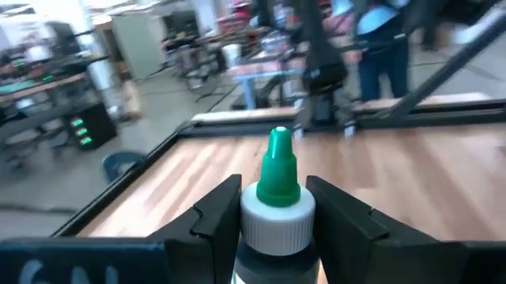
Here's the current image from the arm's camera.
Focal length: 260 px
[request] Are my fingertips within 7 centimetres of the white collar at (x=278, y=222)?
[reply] yes
